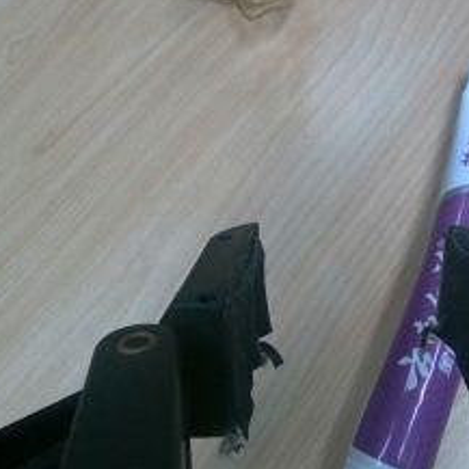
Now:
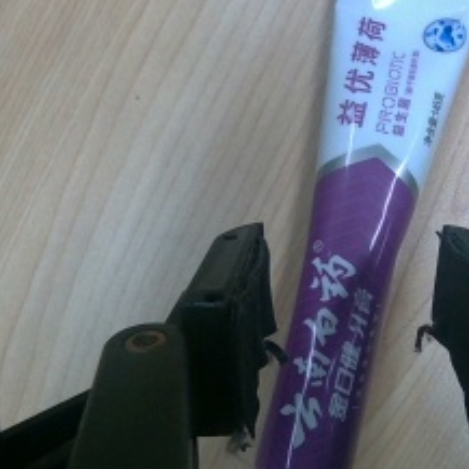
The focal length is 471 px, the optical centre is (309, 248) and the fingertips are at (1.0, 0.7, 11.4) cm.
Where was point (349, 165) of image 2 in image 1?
[467, 192]
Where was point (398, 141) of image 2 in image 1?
out of view
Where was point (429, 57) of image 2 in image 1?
out of view
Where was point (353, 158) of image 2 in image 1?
out of view
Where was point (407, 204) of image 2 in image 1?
out of view
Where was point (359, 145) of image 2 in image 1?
out of view
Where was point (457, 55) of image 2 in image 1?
out of view
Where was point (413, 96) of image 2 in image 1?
out of view
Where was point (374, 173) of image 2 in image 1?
out of view
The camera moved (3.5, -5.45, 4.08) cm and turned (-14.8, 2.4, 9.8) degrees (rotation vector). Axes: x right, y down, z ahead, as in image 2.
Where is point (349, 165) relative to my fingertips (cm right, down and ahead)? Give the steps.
In image 1: (467, 192)
Lens distortion: small
With the camera's turn undone = (467, 192) rotated by (14.8, -2.4, -9.8) degrees = (433, 37)
Parallax in y = 37 - 165 = -128 px
Pixels from centre = 37 - 248 = -211 px
Depth = (focal length × move down - pixels from centre × move ahead) / parallax = (471 × (-5.45) - (-211) × 4.08) / (-128) = (-2566.95 - (-860.88)) / (-128) = -1706.07 / (-128) = 13.3 cm
Right of the camera = (x - centre x) × depth / focal length = (349 - 309) × 13.3 / 471 = 1.1 cm
Down from the camera = (y - centre y) × depth / focal length = (165 - 248) × 13.3 / 471 = -2.3 cm
Offset = (right, down, depth) - fingertips = (1.1, -2.3, 13.3) - (1.0, 0.7, 11.4) = (0.1, -3.0, 1.9) cm
Between the fingers? no
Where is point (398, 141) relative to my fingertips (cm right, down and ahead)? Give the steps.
In image 1: out of view, so can't triangulate
Depth by eye ≈ 13.3 cm
Right of the camera = (x - centre x) × depth / focal length = (398 - 309) × 13.3 / 471 = 2.5 cm
Down from the camera = (y - centre y) × depth / focal length = (141 - 248) × 13.3 / 471 = -3.0 cm
Offset = (right, down, depth) - fingertips = (2.5, -3.0, 13.3) - (1.0, 0.7, 11.4) = (1.5, -3.7, 1.9) cm
Between the fingers? no
